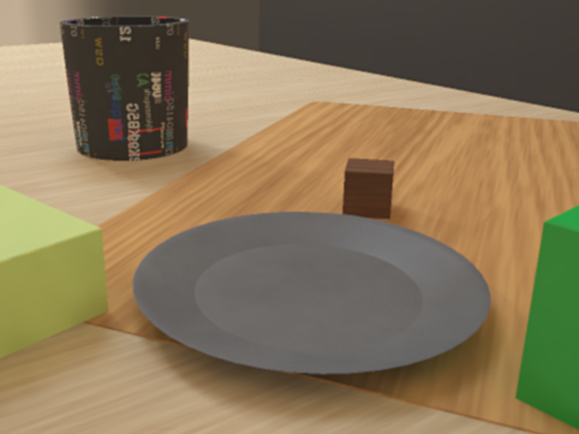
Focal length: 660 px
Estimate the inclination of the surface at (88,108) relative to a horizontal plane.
roughly 87°

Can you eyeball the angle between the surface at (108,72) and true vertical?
roughly 2°

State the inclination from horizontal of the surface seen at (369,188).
roughly 90°

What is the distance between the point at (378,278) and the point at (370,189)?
roughly 7.4 cm

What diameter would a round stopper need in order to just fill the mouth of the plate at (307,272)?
roughly 13.0 cm

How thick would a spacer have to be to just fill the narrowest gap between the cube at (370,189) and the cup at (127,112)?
roughly 13.8 cm

